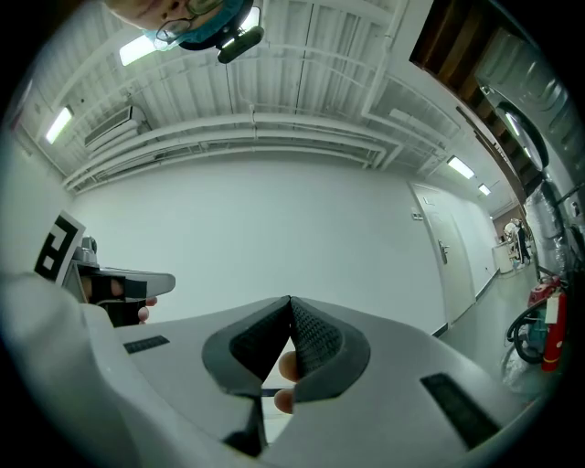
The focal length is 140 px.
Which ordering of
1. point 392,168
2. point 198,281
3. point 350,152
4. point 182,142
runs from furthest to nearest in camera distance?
1. point 392,168
2. point 350,152
3. point 182,142
4. point 198,281

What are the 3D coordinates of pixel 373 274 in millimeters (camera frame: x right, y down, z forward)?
(705, 368, 1051)

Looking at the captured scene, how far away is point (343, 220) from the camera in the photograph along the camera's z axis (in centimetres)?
122.9

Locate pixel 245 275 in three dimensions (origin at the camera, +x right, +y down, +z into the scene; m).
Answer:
(-0.335, 0.323, 0.963)

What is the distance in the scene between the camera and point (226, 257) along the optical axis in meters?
1.00

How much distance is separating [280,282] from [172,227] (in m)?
1.10

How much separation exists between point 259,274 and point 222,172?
113.9cm

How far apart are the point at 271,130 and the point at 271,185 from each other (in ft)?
1.80

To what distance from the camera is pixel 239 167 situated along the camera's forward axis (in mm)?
1377

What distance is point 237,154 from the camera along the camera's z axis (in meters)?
1.47

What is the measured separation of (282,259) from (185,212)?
101.9 cm

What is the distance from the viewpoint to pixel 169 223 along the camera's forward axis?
1.05 metres

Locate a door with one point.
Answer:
(446,266)

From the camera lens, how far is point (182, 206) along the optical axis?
1.14 meters

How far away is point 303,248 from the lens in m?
1.09

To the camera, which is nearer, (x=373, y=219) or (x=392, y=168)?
(x=373, y=219)

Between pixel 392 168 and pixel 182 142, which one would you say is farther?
pixel 392 168

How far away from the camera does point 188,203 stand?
1.15 metres
